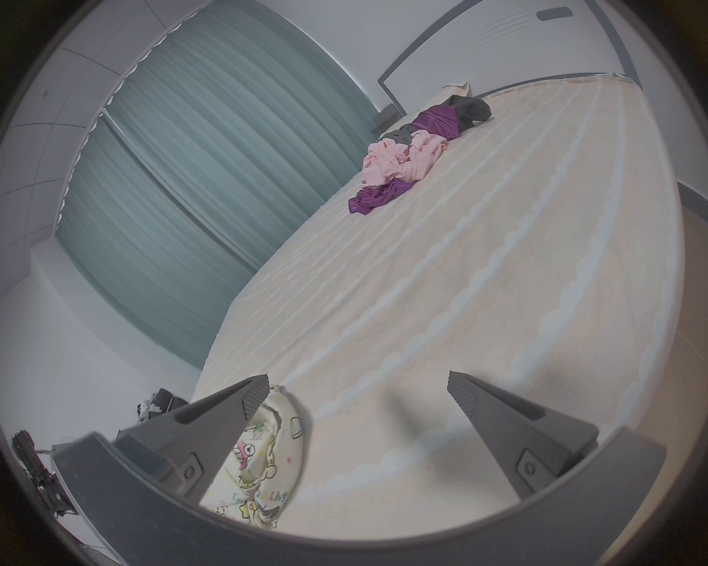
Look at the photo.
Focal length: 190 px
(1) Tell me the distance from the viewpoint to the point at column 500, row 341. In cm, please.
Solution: Roughly 11.5 centimetres from the viewpoint.
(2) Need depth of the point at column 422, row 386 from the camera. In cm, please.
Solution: It's roughly 13.4 centimetres from the lens.
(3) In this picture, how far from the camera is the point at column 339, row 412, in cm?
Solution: Approximately 16.5 centimetres.
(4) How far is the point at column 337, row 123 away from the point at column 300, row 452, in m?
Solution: About 1.916 metres.
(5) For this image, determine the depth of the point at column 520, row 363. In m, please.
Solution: Approximately 0.095 metres.
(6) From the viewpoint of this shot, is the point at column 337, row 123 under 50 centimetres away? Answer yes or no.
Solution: No.
